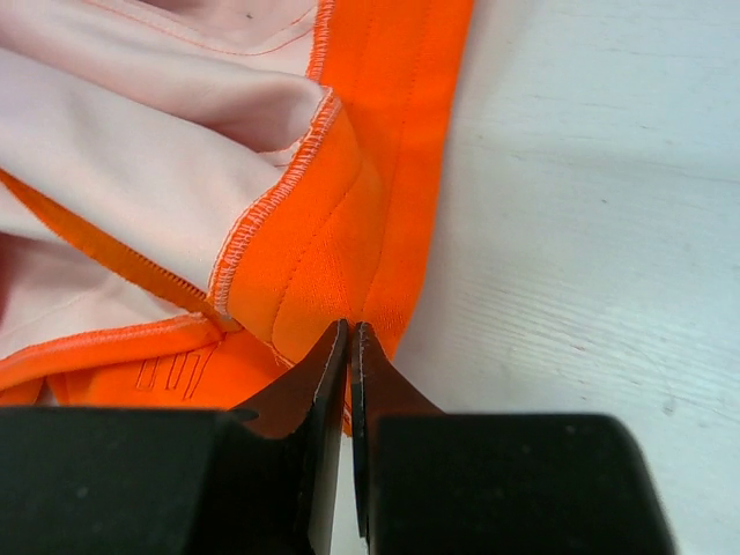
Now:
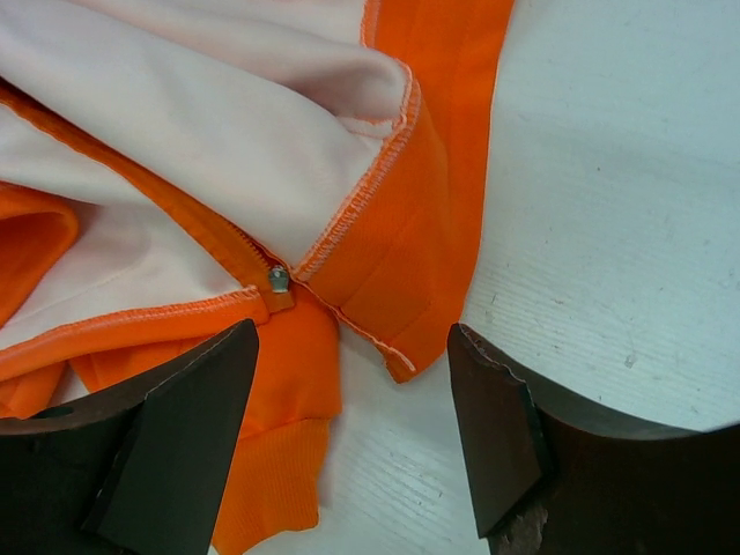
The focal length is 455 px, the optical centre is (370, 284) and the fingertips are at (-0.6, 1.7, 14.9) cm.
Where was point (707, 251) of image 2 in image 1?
[736, 277]
